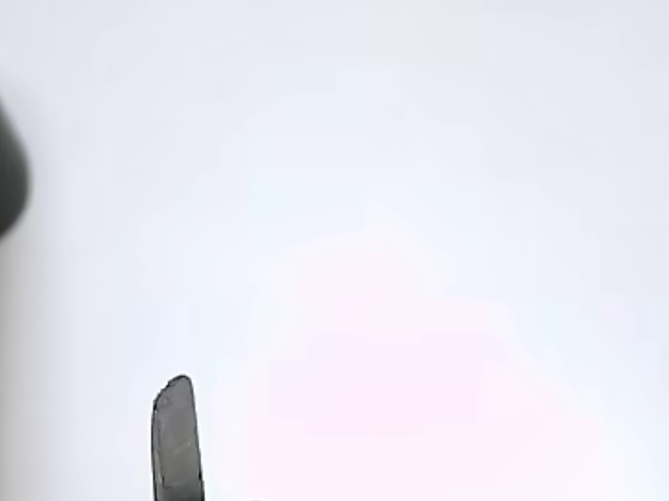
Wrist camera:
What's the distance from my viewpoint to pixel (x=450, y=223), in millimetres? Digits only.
316
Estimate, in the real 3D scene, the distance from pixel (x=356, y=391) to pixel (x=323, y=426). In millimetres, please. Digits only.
11
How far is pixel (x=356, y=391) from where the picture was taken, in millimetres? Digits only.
298
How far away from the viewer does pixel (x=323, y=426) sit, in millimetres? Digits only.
294
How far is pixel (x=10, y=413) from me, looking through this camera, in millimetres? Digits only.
301
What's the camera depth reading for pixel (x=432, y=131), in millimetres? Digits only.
329
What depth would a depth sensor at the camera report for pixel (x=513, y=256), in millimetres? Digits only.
311
